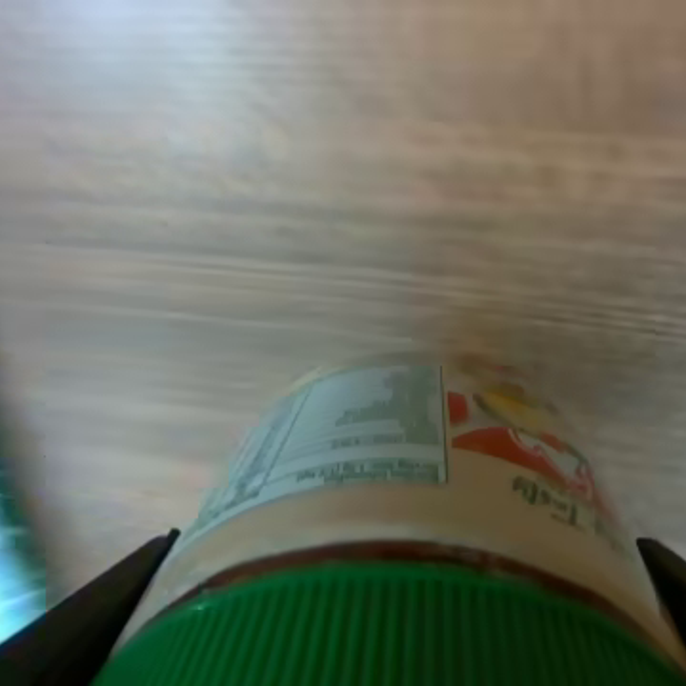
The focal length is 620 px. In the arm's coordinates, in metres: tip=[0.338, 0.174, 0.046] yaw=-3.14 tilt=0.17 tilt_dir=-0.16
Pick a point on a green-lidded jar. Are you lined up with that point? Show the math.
Green-lidded jar: at (404, 551)
Going straight down, the gripper lands at: (449, 389)
Error right in the picture ~ 0.004 m
Error up in the picture ~ 0.025 m, after correcting for the viewing angle (in raw pixels, the point is below the landing spot)
Picture right, in the arm's axes = (cos(yaw), sin(yaw)) = (cos(-3.14), sin(-3.14)) = (-1.000, -0.002)
Picture up, in the arm's axes = (-sin(yaw), cos(yaw)) = (0.002, -1.000)
Move = error right * picture right + error up * picture up = 0.004 * (-1.000, -0.002) + 0.025 * (0.002, -1.000) = (-0.004, -0.025) m
Goal = tip + move = (0.338, 0.174) + (-0.004, -0.025) = (0.334, 0.149) m
Distance to move = sqrt((-0.004)**2 + (-0.025)**2) = 0.025 m
Lined up (within 0.02 m)? 0.025 >= 0.02, so no
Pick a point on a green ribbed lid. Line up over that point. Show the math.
Green ribbed lid: at (359, 622)
Going straight down, the gripper lands at: (449, 389)
Error right in the picture ~ 0.002 m
Error up in the picture ~ 0.024 m, after correcting for the viewing angle (in raw pixels, the point is below the landing spot)
Picture right, in the arm's axes = (cos(yaw), sin(yaw)) = (cos(-3.14), sin(-3.14)) = (-1.000, -0.002)
Picture up, in the arm's axes = (-sin(yaw), cos(yaw)) = (0.002, -1.000)
Move = error right * picture right + error up * picture up = 0.002 * (-1.000, -0.002) + 0.024 * (0.002, -1.000) = (-0.002, -0.024) m
Goal = tip + move = (0.338, 0.174) + (-0.002, -0.024) = (0.336, 0.150) m
Distance to move = sqrt((-0.002)**2 + (-0.024)**2) = 0.024 m
Already lined up (within 0.02 m)? 0.024 >= 0.02, so no
